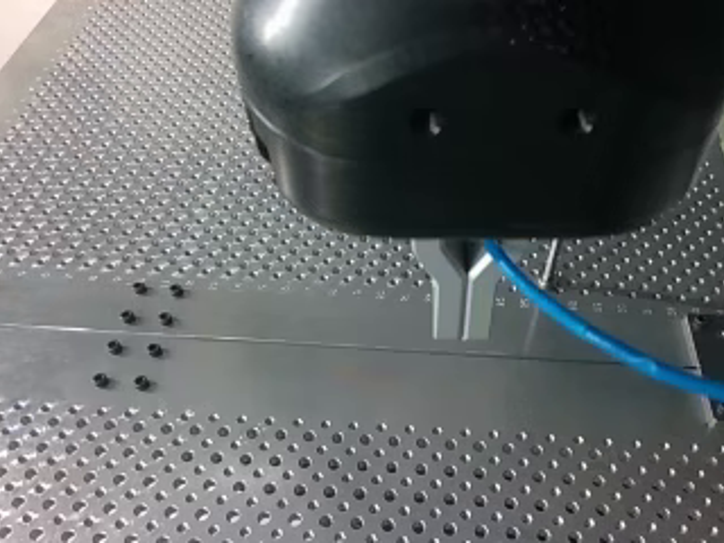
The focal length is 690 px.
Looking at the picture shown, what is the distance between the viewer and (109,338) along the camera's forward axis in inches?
21.59

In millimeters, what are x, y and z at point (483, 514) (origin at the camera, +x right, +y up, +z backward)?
(79, -159, -441)

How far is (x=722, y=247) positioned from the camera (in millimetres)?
596

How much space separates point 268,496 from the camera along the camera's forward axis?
1.493 ft

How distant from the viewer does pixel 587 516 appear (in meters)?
0.44

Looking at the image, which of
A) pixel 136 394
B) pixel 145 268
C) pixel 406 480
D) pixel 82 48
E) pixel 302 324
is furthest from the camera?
pixel 82 48

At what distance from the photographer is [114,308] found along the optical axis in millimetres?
569

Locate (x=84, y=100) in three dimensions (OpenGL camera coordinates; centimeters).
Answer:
(-29.5, 18.2, -76.7)

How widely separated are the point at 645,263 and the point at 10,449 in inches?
20.28

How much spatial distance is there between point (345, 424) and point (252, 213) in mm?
239

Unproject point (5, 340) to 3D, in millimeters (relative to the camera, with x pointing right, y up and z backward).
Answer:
(-273, -53, -550)

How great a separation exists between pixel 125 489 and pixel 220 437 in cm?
6.7

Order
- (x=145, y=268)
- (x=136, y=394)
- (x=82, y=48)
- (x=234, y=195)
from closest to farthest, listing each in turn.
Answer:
(x=136, y=394), (x=145, y=268), (x=234, y=195), (x=82, y=48)

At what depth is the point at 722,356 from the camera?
514mm

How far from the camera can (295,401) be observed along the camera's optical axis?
504 mm

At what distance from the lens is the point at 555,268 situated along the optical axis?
1.841ft

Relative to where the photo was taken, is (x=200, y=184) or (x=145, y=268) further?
(x=200, y=184)

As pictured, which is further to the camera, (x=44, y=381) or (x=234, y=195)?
(x=234, y=195)

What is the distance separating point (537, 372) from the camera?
20.27 inches

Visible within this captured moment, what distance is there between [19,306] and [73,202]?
0.406 ft

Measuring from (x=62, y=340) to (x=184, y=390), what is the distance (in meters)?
0.11

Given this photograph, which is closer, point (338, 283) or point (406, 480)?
point (406, 480)

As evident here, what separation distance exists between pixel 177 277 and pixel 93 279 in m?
0.07
